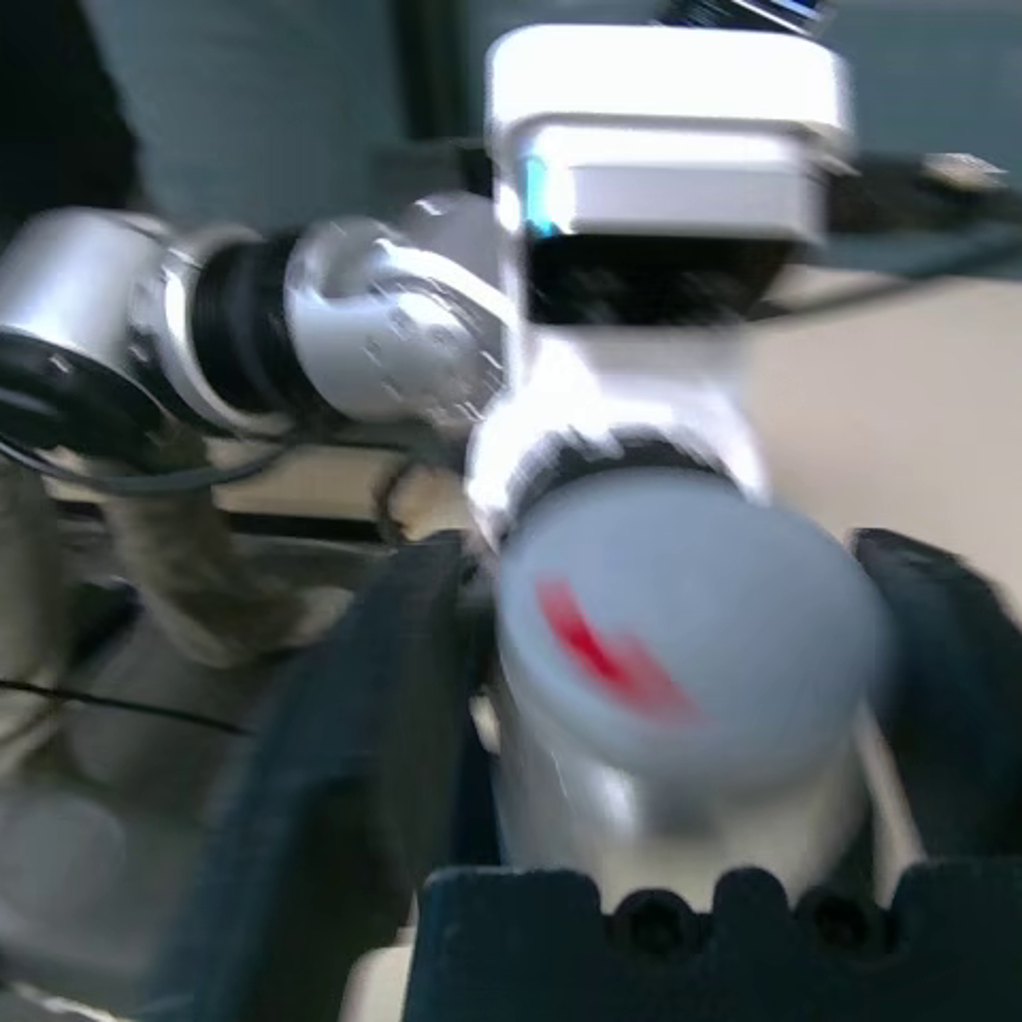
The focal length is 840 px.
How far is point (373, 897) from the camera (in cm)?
8.1
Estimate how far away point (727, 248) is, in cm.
14.8
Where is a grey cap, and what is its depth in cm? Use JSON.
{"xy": [690, 633], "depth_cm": 10.4}
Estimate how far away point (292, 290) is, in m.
0.22
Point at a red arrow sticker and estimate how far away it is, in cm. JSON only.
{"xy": [618, 665], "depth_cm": 10.2}
